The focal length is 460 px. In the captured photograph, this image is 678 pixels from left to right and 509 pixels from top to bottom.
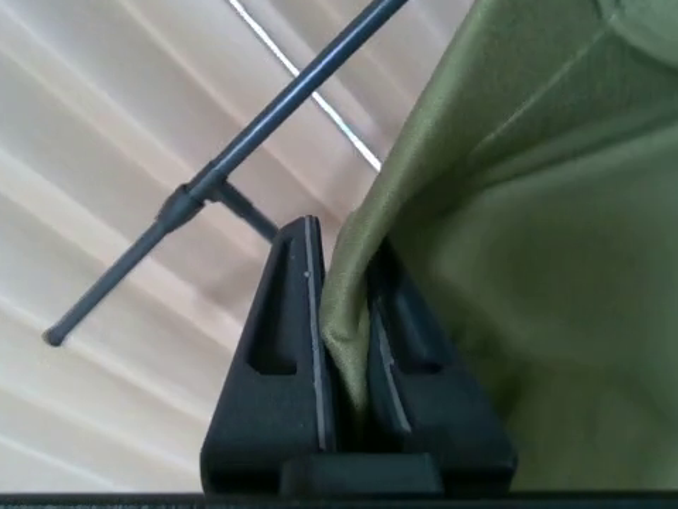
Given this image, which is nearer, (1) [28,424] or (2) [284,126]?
(2) [284,126]

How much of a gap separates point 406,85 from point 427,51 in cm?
5.7

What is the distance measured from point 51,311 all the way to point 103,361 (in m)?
0.153

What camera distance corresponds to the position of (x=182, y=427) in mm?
1053

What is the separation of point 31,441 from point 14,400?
0.452 ft

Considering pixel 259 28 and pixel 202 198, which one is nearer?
pixel 202 198

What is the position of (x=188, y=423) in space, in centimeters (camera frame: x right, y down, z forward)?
(-35.4, 39.4, 104.8)

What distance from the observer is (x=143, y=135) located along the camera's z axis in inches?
26.47

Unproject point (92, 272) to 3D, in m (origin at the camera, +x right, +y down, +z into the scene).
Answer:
(-0.449, 0.032, 0.798)

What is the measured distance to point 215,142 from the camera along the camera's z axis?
27.88 inches

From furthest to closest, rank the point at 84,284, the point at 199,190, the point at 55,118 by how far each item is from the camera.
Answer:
1. the point at 84,284
2. the point at 55,118
3. the point at 199,190

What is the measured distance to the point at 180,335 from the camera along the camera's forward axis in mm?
915

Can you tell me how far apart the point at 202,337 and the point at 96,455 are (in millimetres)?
455

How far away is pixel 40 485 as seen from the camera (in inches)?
41.47

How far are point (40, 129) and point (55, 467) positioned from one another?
2.777 feet

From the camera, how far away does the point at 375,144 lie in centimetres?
75.6

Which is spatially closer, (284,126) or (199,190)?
(199,190)

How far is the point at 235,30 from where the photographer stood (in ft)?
2.081

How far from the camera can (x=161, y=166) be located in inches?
27.57

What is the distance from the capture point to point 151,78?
641mm

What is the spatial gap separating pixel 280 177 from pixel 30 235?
43.6 centimetres

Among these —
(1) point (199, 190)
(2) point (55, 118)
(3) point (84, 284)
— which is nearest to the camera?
(1) point (199, 190)

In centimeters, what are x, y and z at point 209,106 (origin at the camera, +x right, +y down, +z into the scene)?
(-19.9, -22.6, 68.7)
